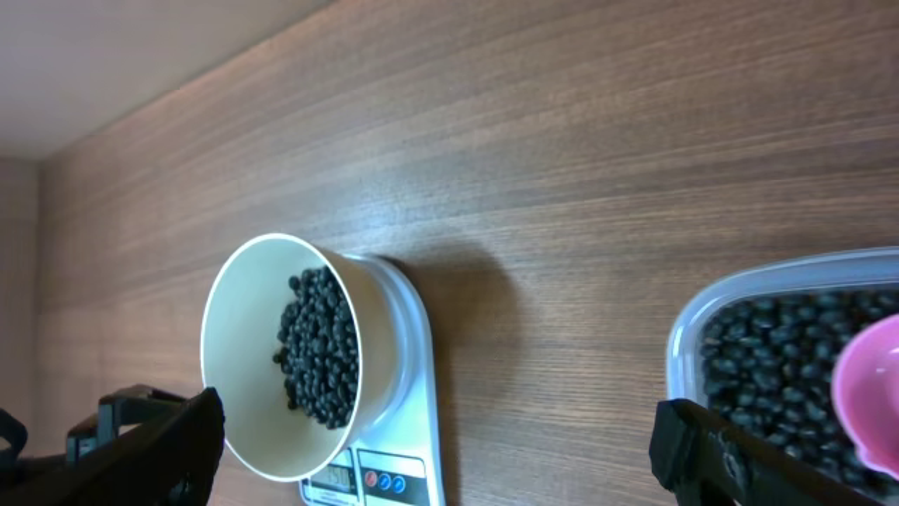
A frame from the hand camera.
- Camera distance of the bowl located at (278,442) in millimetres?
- 339mm
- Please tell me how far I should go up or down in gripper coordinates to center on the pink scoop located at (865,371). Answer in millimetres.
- 55mm down
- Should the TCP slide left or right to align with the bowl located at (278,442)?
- left
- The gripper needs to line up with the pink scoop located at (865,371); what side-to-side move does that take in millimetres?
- 179mm right
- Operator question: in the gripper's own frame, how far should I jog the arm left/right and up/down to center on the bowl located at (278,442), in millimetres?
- 125mm left, 199mm down
